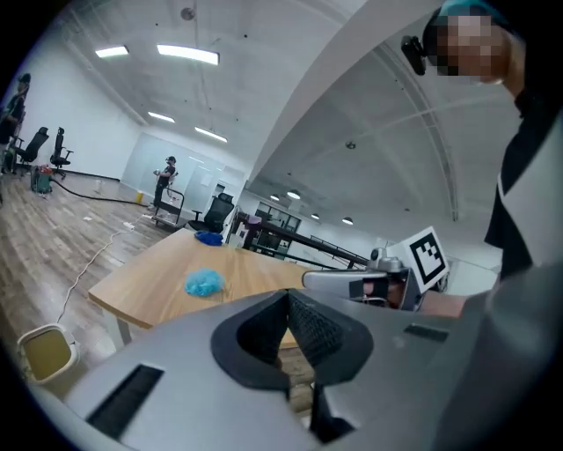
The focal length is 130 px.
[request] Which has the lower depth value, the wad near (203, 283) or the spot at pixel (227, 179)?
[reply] The wad near (203, 283) is the nearer one.
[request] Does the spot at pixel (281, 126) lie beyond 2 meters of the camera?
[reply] no
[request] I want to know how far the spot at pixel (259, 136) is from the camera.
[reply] Its depth is about 4.17 meters.
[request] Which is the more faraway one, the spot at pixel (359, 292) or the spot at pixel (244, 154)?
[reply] The spot at pixel (244, 154) lies farther out.
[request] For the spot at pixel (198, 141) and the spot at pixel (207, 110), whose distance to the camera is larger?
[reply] The spot at pixel (198, 141), I'd say.
